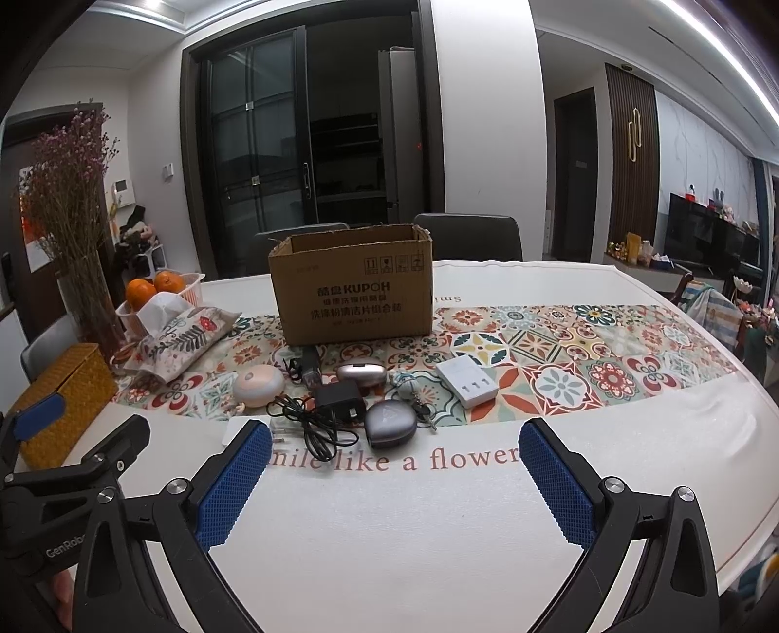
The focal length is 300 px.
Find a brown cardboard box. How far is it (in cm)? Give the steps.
Pixel: (355, 284)
Endpoints: (274, 292), (431, 277)
Size in pixels = √((431 - 274)² + (292 - 277)²) = 158 px
Actual size ≈ 22.6 cm
Depth = focal length · actual size / size in pixels = 300 · 22.6 / 158 = 42.9 cm
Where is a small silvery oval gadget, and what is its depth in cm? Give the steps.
Pixel: (366, 372)
Endpoints: (336, 375), (386, 370)
Size in pixels = √((386 - 336)² + (375 - 370)²) = 50 px
Actual size ≈ 6.2 cm
Depth = focal length · actual size / size in pixels = 300 · 6.2 / 50 = 37.2 cm
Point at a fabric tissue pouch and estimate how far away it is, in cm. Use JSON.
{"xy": [166, 354], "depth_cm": 37.1}
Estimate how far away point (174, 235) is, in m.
1.534
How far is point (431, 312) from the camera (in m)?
0.445
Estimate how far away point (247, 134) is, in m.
1.349
